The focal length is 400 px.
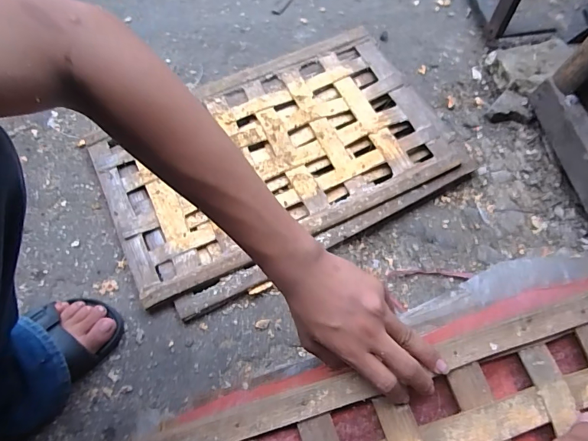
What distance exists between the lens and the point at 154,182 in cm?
62.5

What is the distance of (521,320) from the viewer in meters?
0.394

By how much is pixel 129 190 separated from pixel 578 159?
0.699 m

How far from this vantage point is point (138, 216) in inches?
23.97

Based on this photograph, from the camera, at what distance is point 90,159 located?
66.6 centimetres

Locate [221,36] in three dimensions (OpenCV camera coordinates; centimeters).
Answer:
(-14.7, -36.8, 79.3)

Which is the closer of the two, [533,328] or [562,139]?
[533,328]

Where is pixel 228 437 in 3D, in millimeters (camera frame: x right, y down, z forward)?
(-58, 192, 350)

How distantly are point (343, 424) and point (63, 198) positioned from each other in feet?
1.813

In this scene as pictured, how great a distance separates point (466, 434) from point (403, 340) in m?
0.103

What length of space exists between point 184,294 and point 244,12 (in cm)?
58.7

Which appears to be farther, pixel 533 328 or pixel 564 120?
pixel 564 120

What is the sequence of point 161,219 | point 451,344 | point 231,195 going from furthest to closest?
point 161,219, point 451,344, point 231,195

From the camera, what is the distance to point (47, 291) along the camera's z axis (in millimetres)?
581

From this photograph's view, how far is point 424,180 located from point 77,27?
1.751 feet

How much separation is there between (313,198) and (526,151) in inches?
15.13

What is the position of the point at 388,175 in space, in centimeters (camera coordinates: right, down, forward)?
(15.7, -7.4, 66.6)

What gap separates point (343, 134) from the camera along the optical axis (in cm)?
68.2

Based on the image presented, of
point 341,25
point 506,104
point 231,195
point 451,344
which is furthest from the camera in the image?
point 341,25

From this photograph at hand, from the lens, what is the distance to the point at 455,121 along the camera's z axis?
72.7 centimetres

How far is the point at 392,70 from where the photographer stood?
2.435 feet

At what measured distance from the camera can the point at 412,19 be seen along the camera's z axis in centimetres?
80.6
